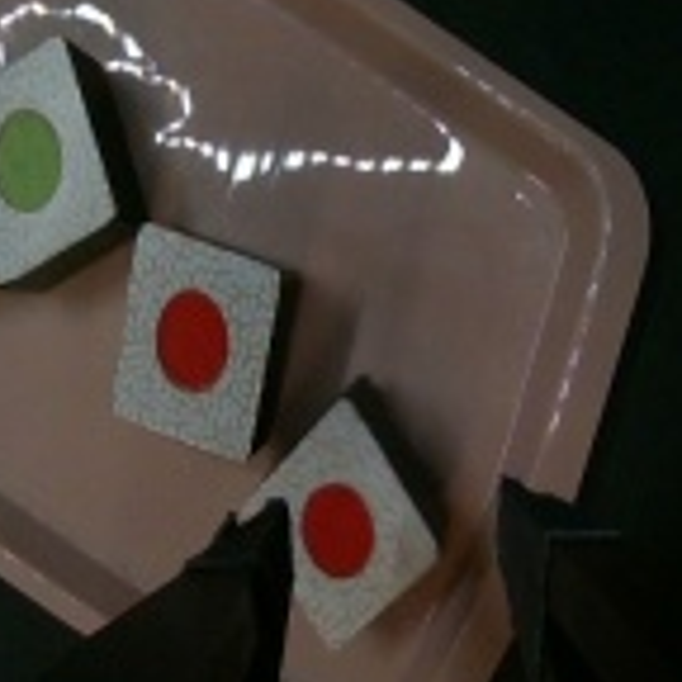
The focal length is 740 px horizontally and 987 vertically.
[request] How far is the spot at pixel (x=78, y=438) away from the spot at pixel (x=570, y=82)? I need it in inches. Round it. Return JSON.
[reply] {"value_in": 6}
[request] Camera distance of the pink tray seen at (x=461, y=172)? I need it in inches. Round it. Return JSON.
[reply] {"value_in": 8}
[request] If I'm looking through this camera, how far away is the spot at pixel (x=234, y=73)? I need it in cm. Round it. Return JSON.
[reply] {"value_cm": 20}
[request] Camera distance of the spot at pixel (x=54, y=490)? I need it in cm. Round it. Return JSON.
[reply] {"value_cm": 21}
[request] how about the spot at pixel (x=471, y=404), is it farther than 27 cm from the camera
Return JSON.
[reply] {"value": false}
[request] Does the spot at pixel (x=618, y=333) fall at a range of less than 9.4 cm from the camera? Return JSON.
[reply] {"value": false}
